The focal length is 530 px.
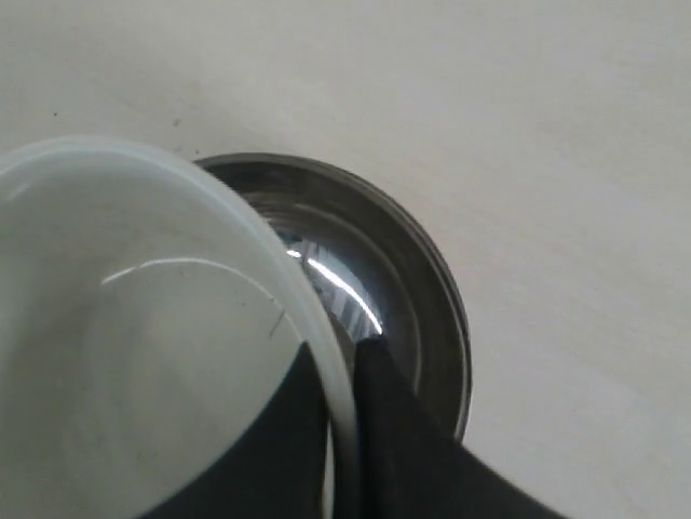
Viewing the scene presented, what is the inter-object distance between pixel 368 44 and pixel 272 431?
0.645 ft

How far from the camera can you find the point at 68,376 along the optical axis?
0.15m

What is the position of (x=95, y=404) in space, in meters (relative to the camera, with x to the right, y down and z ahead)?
(-0.068, 0.046, 0.147)

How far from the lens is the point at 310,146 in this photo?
0.24m

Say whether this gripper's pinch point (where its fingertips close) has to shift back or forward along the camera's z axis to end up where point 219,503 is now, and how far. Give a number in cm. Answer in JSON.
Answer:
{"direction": "back", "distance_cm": 5.8}

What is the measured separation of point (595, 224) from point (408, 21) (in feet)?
0.39

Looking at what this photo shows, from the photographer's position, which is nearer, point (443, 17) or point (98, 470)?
point (98, 470)

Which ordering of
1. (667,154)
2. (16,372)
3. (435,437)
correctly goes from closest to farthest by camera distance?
(435,437) < (16,372) < (667,154)

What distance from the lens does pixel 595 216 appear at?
22.5 centimetres

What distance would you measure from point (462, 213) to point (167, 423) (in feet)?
0.48

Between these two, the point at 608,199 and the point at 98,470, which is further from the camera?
the point at 608,199

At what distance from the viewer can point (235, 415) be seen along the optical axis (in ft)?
0.48

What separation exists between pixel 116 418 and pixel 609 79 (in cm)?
22.0

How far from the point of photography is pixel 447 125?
23.4 cm

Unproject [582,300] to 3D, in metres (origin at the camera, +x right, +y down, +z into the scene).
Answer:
(0.101, 0.027, 0.227)

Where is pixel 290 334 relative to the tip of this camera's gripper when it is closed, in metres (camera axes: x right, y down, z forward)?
(-0.014, -0.005, 0.025)

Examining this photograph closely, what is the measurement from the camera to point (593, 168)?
225mm

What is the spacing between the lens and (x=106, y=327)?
0.15 meters

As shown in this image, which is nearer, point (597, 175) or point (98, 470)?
point (98, 470)

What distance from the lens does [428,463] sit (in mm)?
72

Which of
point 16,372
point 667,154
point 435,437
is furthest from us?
point 667,154

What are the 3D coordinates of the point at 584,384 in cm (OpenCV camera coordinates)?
(10.2, 6.3, 22.9)

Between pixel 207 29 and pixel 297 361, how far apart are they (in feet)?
0.65

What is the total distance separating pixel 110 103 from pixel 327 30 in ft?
0.36

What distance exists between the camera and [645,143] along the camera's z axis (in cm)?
22.1

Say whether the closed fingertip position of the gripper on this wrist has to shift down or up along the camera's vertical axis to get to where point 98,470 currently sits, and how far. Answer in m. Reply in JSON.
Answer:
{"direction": "down", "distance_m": 0.031}

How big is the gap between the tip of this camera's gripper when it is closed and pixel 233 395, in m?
0.04
